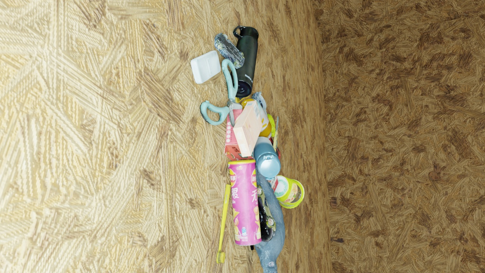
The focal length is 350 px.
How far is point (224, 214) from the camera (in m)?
0.823
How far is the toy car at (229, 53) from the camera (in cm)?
91.5
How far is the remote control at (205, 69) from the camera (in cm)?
80.9
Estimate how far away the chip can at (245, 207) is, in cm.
89.7
